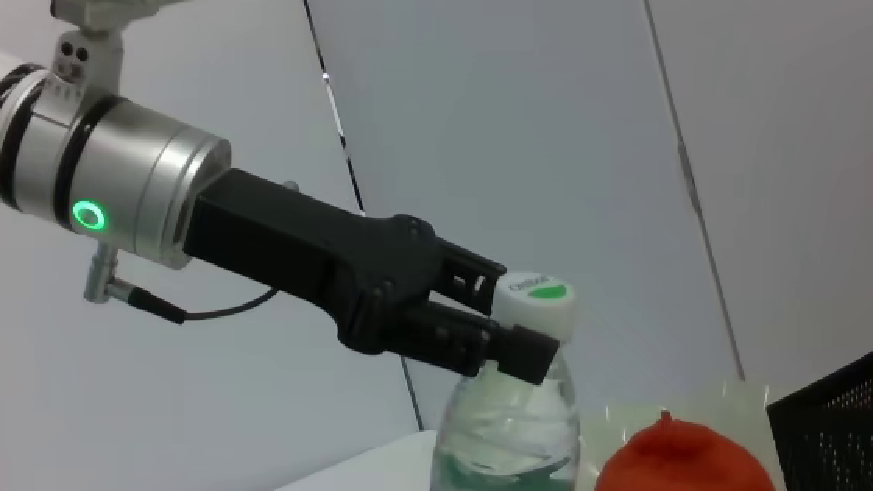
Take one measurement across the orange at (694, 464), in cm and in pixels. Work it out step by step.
Real size ≈ 7.4 cm
Endpoints: (603, 470), (758, 461)
Apparent size = sqrt((758 - 603)^2 + (470 - 461)^2) = 155 px
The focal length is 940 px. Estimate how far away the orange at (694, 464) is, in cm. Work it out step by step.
Distance from the camera = focal length * real size / apparent size = 940 * 7.4 / 155 = 44.9 cm
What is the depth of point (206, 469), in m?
0.873
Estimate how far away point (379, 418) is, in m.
0.959
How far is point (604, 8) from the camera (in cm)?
65.9
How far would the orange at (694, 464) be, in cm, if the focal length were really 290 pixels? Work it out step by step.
Distance from the camera = focal length * real size / apparent size = 290 * 7.4 / 155 = 13.8 cm
